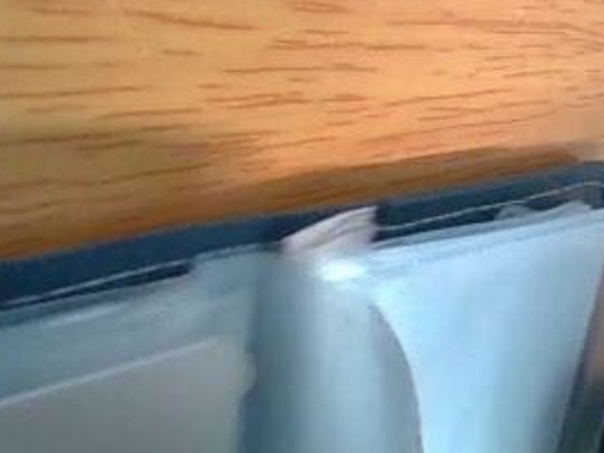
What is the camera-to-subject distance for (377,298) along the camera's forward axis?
105 mm

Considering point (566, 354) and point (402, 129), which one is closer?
point (402, 129)

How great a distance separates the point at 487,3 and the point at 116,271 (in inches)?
2.27

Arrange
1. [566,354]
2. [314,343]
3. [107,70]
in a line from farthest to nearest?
[566,354] > [314,343] > [107,70]

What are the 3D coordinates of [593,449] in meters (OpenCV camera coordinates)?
(0.059, 0.045, 0.170)

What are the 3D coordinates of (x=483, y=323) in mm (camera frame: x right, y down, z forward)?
(26, 14, 125)

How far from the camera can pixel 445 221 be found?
112 mm

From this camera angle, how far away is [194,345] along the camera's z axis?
0.281 feet

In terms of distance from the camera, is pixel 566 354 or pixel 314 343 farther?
pixel 566 354

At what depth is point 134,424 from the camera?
8.2cm

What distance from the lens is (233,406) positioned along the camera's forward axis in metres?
0.09

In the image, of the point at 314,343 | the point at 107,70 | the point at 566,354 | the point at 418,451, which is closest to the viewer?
the point at 107,70

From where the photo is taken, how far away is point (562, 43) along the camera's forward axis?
0.403 feet

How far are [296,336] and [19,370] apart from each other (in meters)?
0.03

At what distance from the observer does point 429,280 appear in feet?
0.37

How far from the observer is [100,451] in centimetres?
8.0

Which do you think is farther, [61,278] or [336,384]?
[336,384]

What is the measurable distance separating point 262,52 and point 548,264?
68 mm

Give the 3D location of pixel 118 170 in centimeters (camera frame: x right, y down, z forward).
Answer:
(-1.5, -0.4, 7.8)

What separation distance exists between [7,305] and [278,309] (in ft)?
0.10

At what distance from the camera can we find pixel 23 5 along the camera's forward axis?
6.9cm

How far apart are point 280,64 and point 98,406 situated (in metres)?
0.04

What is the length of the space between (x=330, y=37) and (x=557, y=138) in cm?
5.2
